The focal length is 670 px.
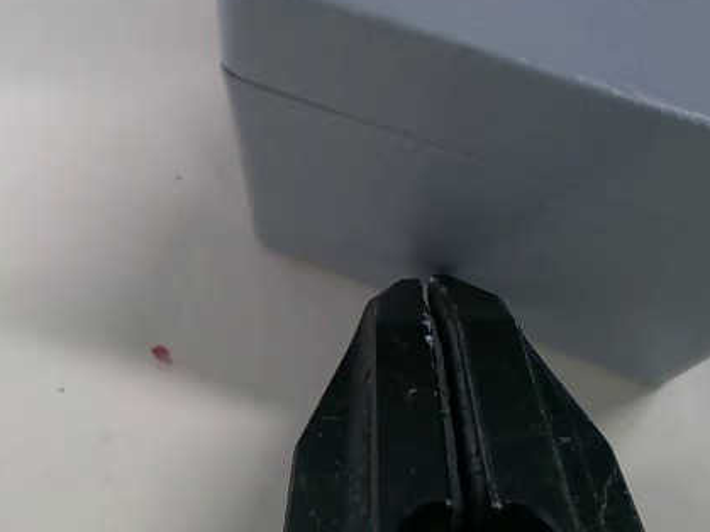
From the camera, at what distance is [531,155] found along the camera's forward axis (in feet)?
0.231

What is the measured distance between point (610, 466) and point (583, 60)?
0.124 ft

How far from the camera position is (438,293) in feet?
0.253

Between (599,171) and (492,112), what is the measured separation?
0.043 feet

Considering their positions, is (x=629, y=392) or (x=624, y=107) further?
(x=629, y=392)

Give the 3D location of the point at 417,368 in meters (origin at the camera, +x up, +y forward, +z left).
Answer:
(-0.010, 0.069, -0.006)

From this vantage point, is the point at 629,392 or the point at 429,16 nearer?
the point at 429,16

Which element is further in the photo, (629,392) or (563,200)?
(629,392)

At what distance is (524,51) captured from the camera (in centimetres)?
6.1

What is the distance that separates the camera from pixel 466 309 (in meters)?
0.073

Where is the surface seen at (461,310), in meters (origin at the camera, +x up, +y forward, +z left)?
(-0.005, 0.073, -0.012)

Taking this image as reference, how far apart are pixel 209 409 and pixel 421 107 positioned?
0.071 m

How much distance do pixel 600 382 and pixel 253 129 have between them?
0.073 m

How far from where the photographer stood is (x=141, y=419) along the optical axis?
0.384 feet

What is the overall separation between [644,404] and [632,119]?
7.2cm

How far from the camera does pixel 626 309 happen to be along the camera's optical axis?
0.090m

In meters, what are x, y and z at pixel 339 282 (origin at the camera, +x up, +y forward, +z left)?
(-0.003, 0.126, 0.003)

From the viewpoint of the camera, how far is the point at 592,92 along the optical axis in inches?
2.42

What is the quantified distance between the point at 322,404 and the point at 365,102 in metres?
0.032

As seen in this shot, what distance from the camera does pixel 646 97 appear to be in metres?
0.061

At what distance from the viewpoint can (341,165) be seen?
0.266ft
